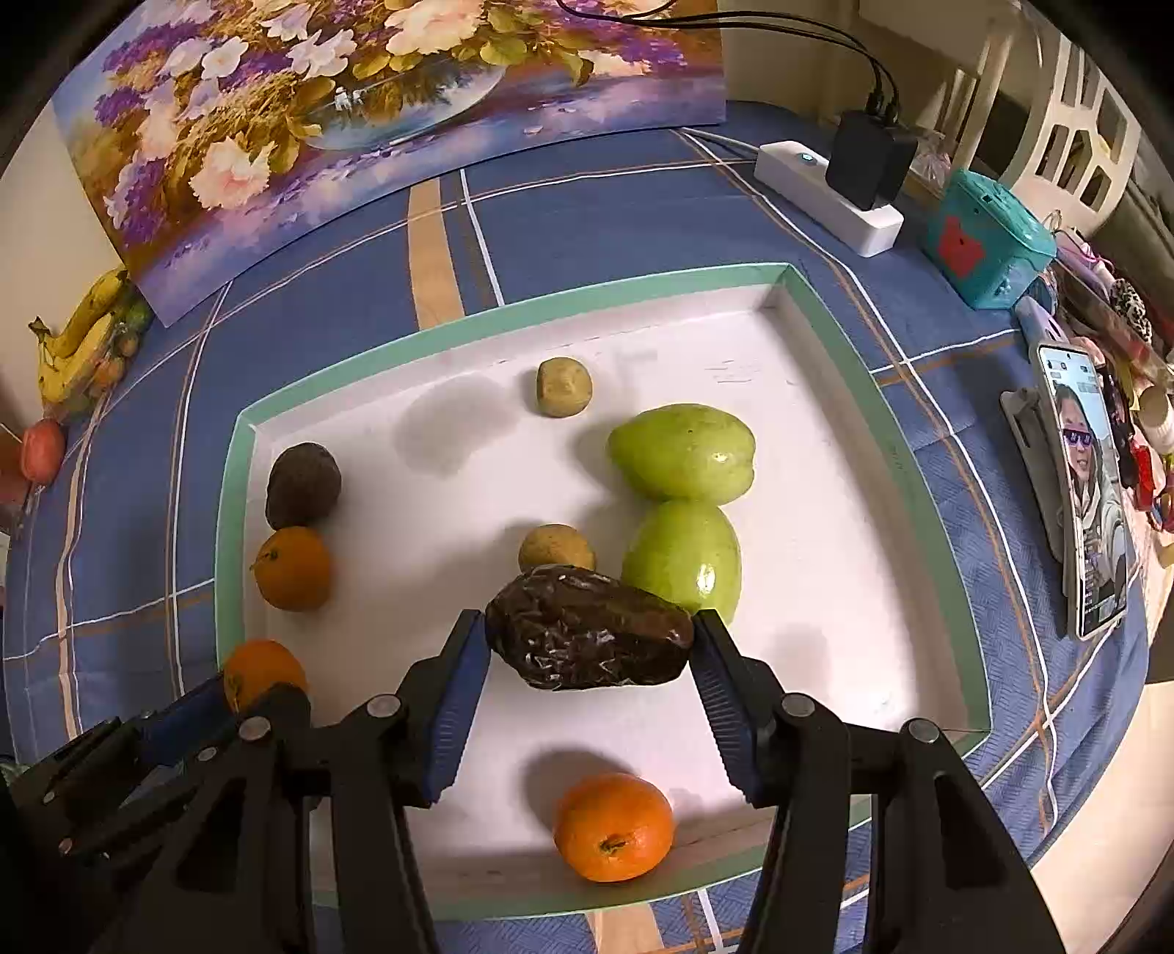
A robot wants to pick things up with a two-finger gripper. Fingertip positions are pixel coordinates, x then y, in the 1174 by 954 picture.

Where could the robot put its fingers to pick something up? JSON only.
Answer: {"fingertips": [[517, 400], [619, 394]]}

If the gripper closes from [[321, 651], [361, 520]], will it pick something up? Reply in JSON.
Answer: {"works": false, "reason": "slips"}

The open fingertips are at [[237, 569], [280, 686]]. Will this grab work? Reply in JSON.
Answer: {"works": false, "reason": "misses"}

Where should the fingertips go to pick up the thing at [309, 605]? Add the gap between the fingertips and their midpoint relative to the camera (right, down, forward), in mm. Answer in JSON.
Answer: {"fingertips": [[291, 637], [328, 511]], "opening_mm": 58, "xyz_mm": [-118, 30, 165]}

